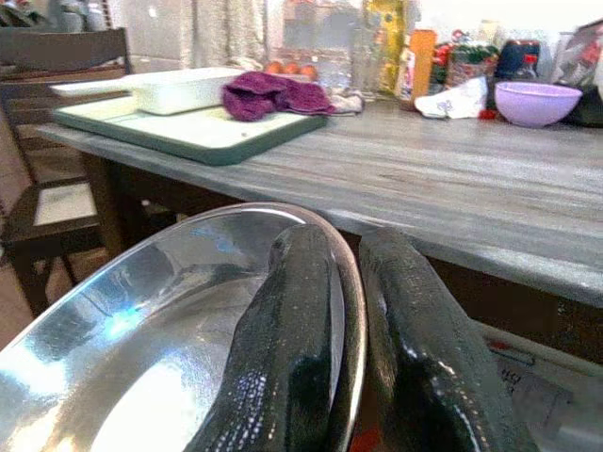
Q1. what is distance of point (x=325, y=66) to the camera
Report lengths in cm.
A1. The camera is 91 centimetres from point (x=325, y=66).

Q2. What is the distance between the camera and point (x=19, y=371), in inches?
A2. Estimated at 6 inches.

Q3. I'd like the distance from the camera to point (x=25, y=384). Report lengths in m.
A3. That's 0.16 metres.

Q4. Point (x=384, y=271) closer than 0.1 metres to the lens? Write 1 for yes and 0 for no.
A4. 1

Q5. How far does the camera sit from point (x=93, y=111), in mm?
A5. Maybe 575 millimetres.

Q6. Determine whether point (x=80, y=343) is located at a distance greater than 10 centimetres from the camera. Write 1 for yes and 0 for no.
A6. 1

